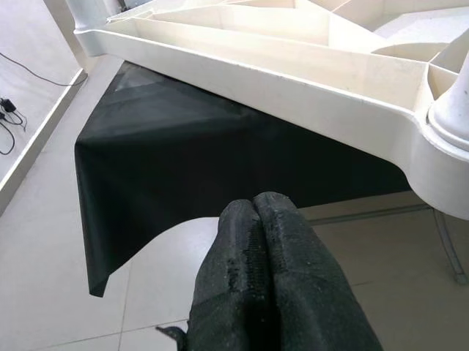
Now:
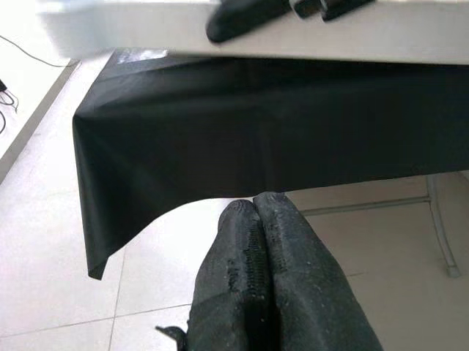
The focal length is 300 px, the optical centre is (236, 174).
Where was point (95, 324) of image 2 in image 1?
[102, 340]
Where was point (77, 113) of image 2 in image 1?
[79, 138]
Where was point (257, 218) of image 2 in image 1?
on the gripper
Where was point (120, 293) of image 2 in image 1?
[127, 308]
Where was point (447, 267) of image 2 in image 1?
[454, 275]
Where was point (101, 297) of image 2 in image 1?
[108, 313]
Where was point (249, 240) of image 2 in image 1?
on the gripper
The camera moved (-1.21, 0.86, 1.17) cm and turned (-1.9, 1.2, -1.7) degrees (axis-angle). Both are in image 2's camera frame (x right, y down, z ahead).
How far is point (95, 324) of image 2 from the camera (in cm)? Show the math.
Match in image 1: (102, 340)
Lens distortion: small
Corrected for the turn = (102, 340) rotated by (1.9, -1.2, 1.7) degrees = (92, 325)
Disparity in x = 92 − 95 = -3 px, too small to triangulate
Estimated depth ≈ 85.8 cm
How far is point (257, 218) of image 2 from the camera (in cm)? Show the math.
Match in image 1: it moves with the camera, so can't triangulate
Estimated depth ≈ 7.9 cm
